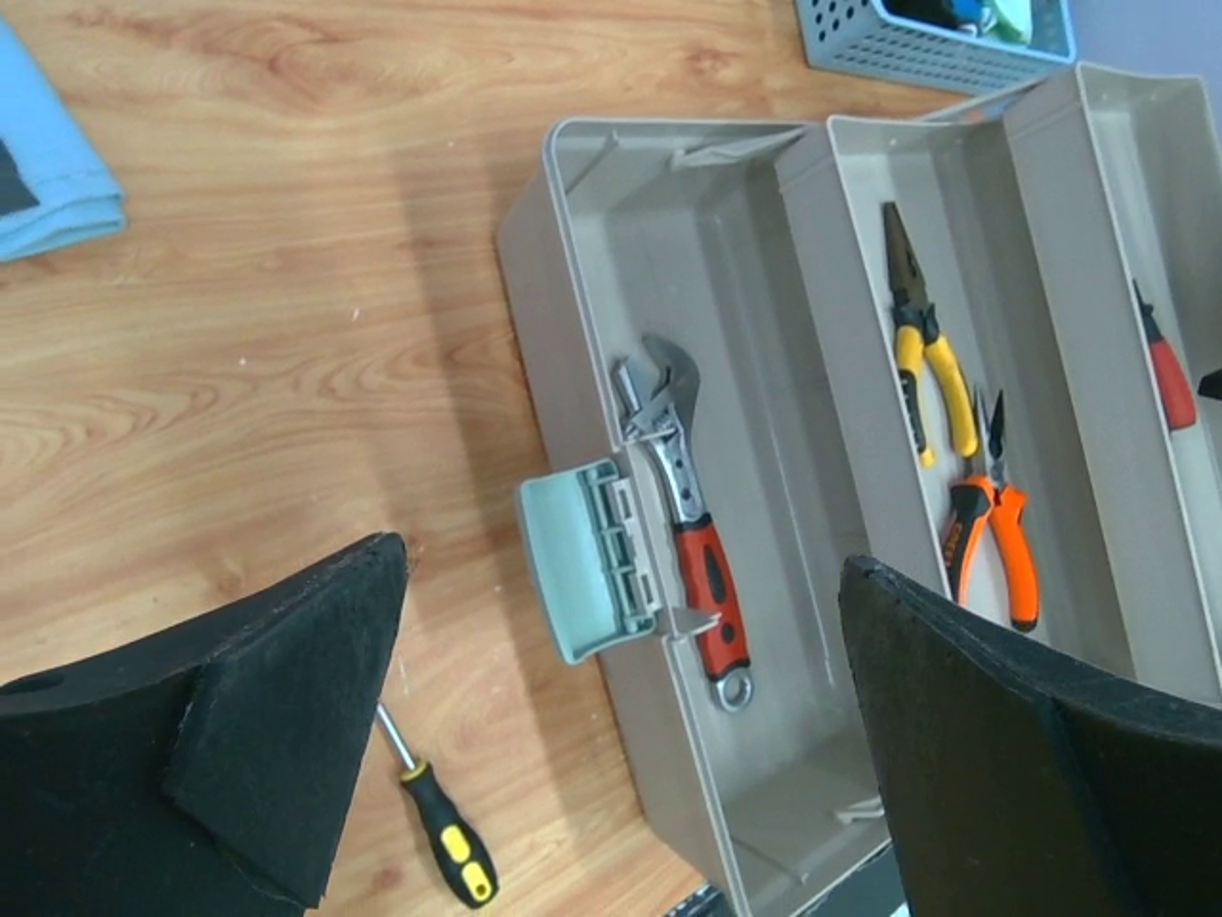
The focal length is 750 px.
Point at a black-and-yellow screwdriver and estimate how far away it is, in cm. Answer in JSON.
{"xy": [461, 854], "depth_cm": 38.7}
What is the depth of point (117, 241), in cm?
35.6
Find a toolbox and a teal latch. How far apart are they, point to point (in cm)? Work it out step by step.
Toolbox: pixel (718, 237), depth ≈ 54.3 cm
Teal latch: pixel (579, 520), depth ≈ 36.3 cm
Gap in the image plane ≈ 21.3 cm
Depth gap = 54.3 - 36.3 = 18.0 cm
Straight-line distance = sqrt(gap in the image plane^2 + depth gap^2) = sqrt(21.3^2 + 18.0^2) = 27.9 cm
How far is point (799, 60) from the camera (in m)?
0.623
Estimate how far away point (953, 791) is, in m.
0.095
